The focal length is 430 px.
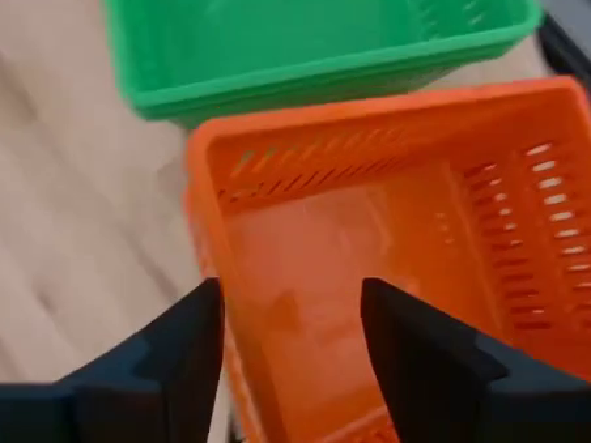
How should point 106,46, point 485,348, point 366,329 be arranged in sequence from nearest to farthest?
1. point 485,348
2. point 366,329
3. point 106,46

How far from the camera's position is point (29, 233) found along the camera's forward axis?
0.34 meters

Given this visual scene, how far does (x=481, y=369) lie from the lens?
0.208ft

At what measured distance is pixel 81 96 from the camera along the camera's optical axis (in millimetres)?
353

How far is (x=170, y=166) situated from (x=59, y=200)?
0.321ft

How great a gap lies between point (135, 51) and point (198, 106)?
0.03m

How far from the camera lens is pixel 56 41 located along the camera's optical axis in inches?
14.01

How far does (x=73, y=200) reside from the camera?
0.34m

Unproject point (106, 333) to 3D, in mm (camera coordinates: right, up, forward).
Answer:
(-155, -92, 334)

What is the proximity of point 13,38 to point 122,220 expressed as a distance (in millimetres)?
192

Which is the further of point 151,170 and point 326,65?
point 151,170

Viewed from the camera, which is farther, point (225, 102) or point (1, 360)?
point (1, 360)

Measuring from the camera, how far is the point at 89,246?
1.116 ft

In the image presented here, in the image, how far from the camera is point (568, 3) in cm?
40.8

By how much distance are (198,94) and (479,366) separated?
0.386 ft

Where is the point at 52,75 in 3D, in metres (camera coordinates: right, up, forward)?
(-0.213, 0.129, 0.352)

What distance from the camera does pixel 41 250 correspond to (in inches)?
13.18

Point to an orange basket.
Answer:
(419, 246)
